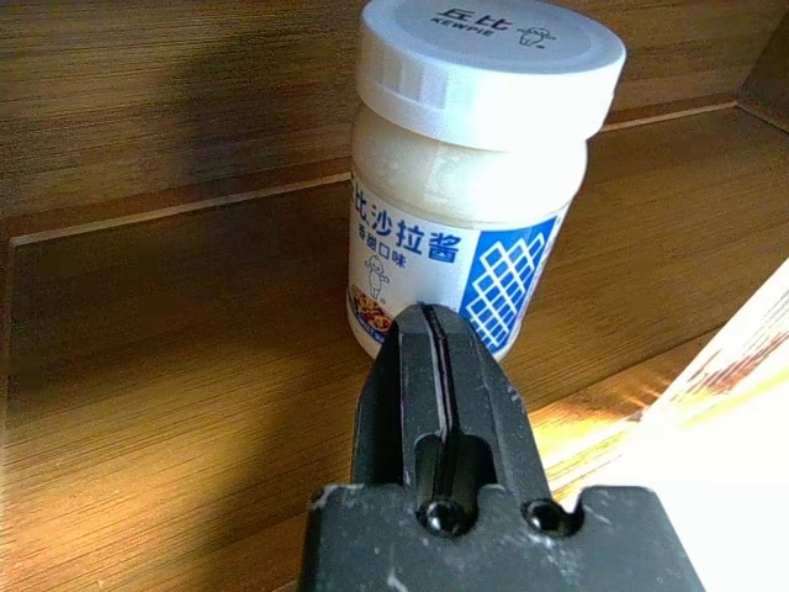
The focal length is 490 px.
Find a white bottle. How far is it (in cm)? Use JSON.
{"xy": [486, 95], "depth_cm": 8.6}
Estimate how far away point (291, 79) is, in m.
0.19
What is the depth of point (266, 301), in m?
0.17
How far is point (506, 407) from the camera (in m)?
0.08
